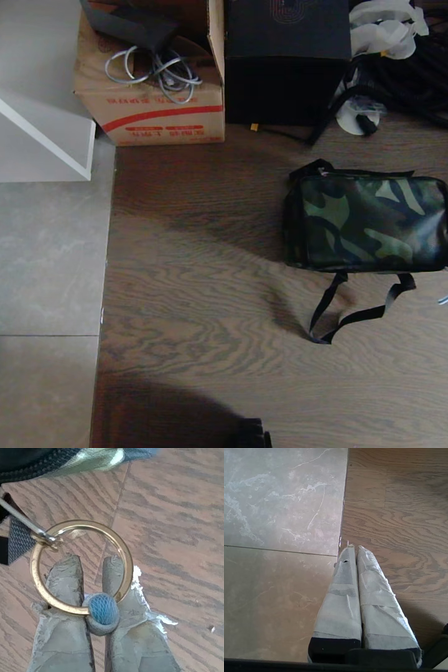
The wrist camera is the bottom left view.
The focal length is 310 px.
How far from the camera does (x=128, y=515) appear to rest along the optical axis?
0.841ft

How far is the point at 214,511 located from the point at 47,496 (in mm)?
134

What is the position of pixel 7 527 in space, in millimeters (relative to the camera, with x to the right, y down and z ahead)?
(-98, -31, 282)

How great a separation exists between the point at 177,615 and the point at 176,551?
55 millimetres

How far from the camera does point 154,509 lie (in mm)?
250

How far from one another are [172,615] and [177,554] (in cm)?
5.3

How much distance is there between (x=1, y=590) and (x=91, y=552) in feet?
0.364

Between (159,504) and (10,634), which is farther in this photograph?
(10,634)

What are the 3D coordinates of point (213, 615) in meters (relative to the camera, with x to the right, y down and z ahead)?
(0.080, 0.045, 0.259)

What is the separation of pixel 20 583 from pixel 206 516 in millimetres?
178

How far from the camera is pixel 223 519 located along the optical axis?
23.9cm

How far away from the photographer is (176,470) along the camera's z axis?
0.785 ft

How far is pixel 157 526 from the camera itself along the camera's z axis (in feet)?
0.830

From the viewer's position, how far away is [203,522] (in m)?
0.244

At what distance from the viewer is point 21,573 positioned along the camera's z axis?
0.978 ft

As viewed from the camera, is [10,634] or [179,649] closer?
[179,649]

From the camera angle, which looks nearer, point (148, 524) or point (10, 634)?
point (148, 524)

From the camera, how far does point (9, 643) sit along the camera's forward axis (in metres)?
0.328

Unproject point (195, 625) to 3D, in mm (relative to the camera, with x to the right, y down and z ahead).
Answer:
(67, 55, 265)

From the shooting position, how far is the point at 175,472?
24.0 centimetres

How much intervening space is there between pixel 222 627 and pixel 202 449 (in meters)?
0.136
